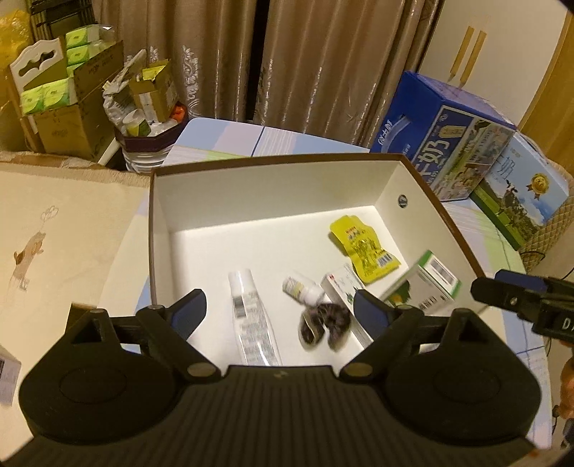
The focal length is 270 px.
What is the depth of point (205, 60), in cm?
122.6
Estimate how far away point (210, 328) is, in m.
0.285
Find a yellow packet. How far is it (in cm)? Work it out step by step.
Location: (373, 261)
Edge pixels: (345, 215), (383, 276)
Span in the image = sqrt((383 - 345)^2 + (276 - 215)^2) = 72 px
True span: about 10.5 cm
Depth = focal length * true span / span in the image = 270 * 10.5 / 72 = 39.4 cm
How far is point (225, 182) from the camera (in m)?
0.306
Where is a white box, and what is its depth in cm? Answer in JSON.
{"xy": [262, 214], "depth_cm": 37.8}
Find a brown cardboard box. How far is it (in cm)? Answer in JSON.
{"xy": [154, 96], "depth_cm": 77.3}
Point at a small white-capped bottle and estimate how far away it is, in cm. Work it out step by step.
Location: (297, 286)
Edge pixels: (286, 278), (321, 301)
Span in the image = sqrt((321 - 286)^2 + (301 - 278)^2) = 42 px
True span: about 5.0 cm
Depth = focal length * true span / span in the image = 270 * 5.0 / 42 = 32.1 cm
